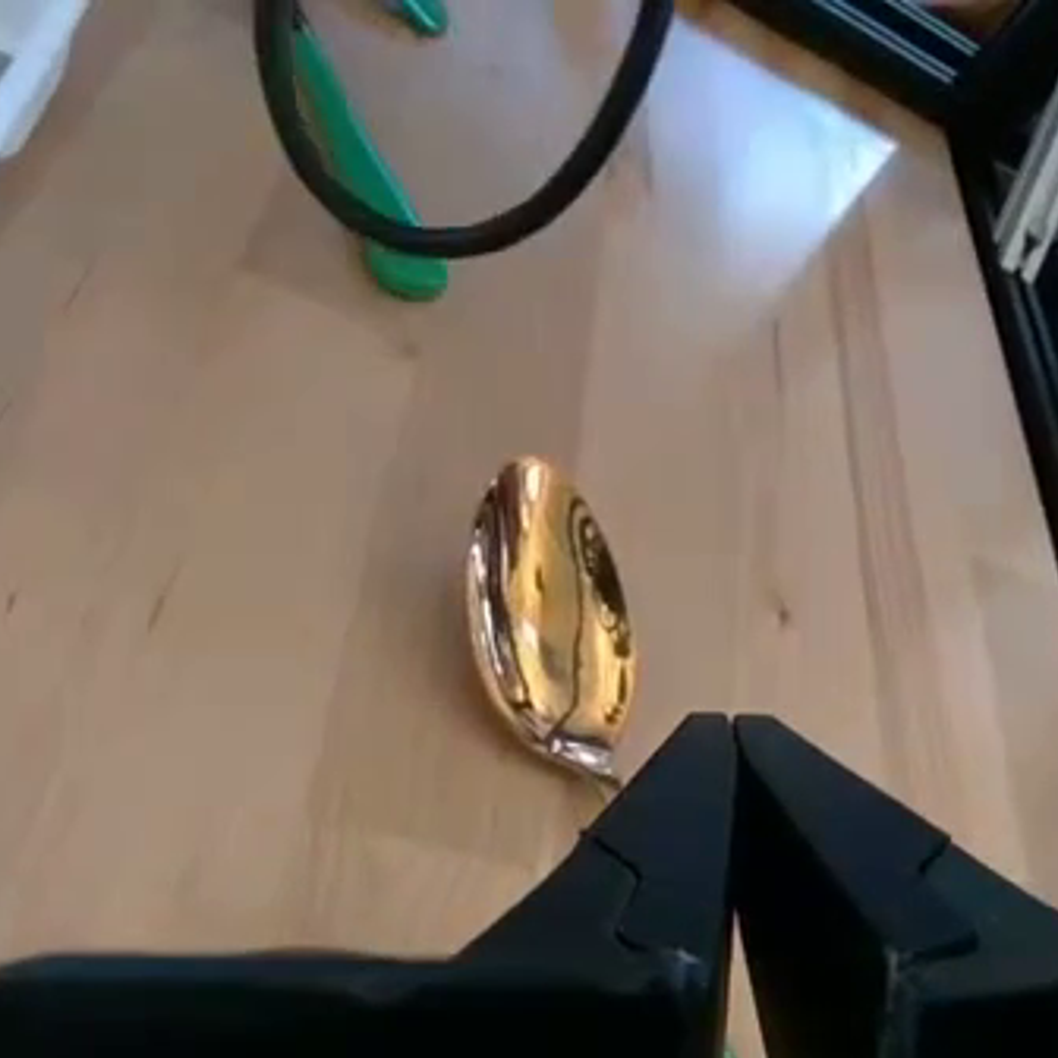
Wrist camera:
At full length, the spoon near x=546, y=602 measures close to 6.7 cm.
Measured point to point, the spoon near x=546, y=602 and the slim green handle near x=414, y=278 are 10.9 cm apart.
